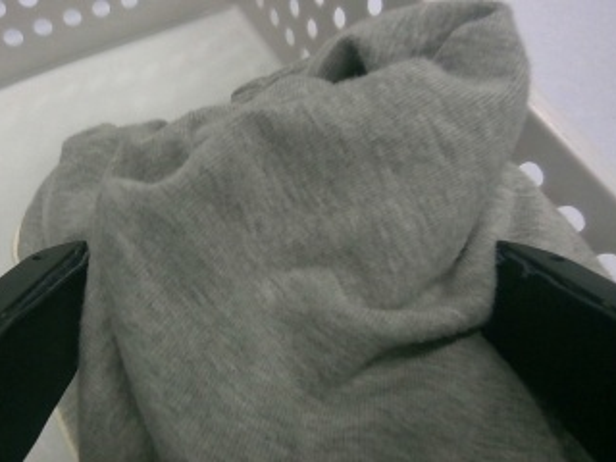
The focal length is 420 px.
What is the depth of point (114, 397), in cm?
8.0
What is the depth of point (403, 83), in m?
0.08
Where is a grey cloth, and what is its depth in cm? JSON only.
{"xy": [305, 193], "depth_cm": 8.3}
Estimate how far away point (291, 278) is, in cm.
8.3
